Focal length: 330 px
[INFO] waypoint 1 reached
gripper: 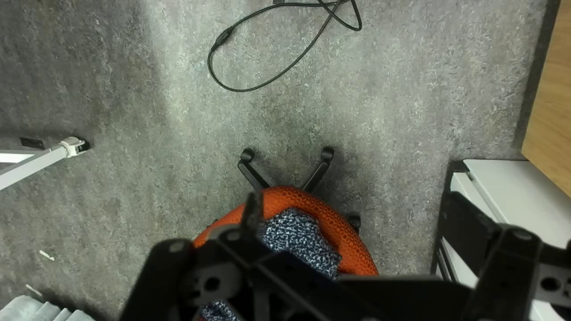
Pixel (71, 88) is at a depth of 1.55 meters.
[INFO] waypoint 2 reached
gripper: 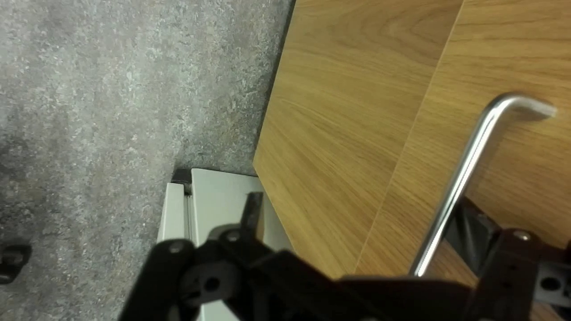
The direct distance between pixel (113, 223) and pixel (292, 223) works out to 0.63 meters.
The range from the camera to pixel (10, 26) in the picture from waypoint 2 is 0.71 meters.
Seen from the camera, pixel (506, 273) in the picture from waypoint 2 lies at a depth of 0.09 meters.
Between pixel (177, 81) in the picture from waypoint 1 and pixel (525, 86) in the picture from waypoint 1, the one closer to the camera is pixel (525, 86) in the picture from waypoint 1.
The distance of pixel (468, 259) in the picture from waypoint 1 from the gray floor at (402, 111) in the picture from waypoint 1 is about 1.17 meters.
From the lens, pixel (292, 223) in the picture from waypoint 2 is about 0.54 meters away.
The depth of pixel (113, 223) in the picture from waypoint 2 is 0.92 meters.
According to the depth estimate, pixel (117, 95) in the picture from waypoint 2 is 0.81 meters from the camera.
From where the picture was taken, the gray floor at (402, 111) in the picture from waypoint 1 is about 1.23 meters away.
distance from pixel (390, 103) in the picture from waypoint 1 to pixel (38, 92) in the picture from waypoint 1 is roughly 1.65 meters
